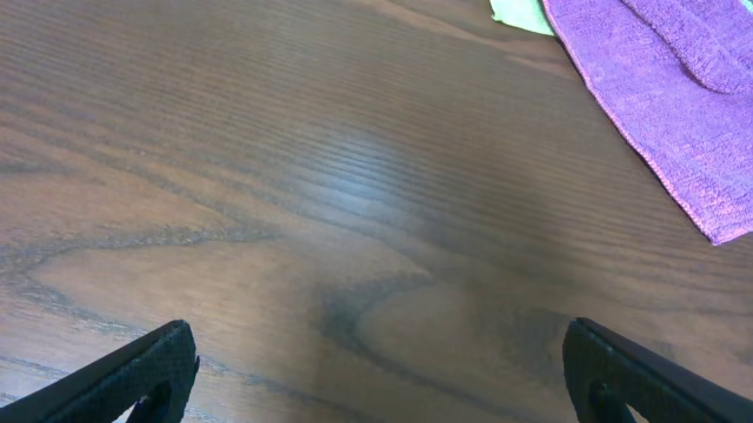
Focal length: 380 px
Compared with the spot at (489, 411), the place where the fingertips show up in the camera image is higher.
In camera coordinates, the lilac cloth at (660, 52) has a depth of 11.5 inches.
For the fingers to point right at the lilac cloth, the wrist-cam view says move up.
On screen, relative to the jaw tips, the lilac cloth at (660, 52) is higher.
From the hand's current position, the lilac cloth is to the right.
